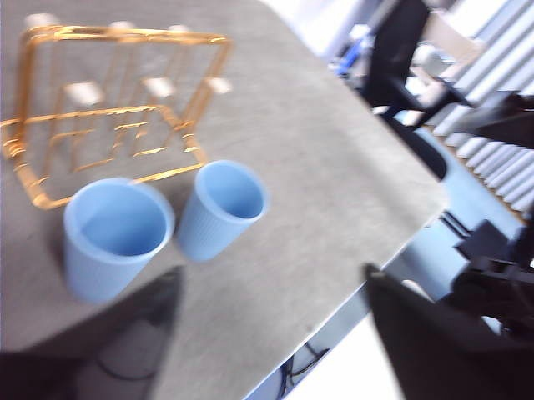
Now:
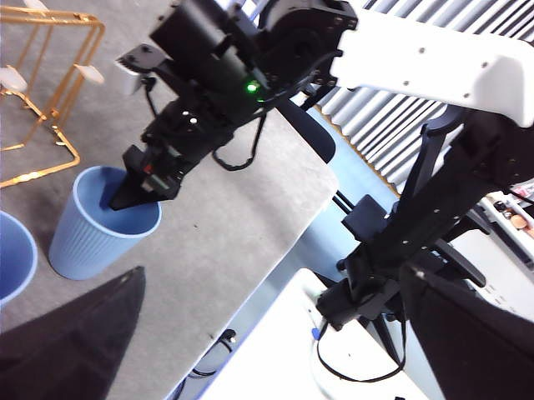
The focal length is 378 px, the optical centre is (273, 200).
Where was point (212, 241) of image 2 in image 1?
[313, 242]
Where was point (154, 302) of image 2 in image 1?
[259, 289]
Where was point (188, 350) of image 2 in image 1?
[288, 337]
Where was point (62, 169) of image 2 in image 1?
[190, 170]
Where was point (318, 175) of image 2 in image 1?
[425, 189]
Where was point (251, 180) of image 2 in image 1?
[352, 189]
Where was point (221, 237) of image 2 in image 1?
[321, 240]
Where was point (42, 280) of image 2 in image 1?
[170, 257]
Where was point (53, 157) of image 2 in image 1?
[183, 160]
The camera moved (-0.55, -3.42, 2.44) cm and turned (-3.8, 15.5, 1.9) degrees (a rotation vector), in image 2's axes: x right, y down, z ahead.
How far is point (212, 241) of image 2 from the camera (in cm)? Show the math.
Same point in image 1: (313, 242)
Lens distortion: small
Without the rotation = (313, 242) rotated by (3.8, -15.5, -1.9) degrees = (211, 217)
Parallax in y = 217 - 241 = -24 px
Pixels from centre = 217 - 200 = 17 px
Depth = (focal length × move down - pixels from centre × move ahead) / parallax = (378 × (-3.42) - 17 × 2.44) / (-24) = (-1292.76 - 41.48) / (-24) = -1334.24 / (-24) = 55.6 cm
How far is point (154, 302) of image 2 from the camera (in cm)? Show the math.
Same point in image 1: (259, 289)
Lens distortion: small
Without the rotation = (259, 289) rotated by (3.8, -15.5, -1.9) degrees = (157, 268)
Parallax in y = 268 - 302 = -34 px
Pixels from centre = 268 - 200 = 68 px
Depth = (focal length × move down - pixels from centre × move ahead) / parallax = (378 × (-3.42) - 68 × 2.44) / (-34) = (-1292.76 - 165.92) / (-34) = -1458.68 / (-34) = 42.9 cm
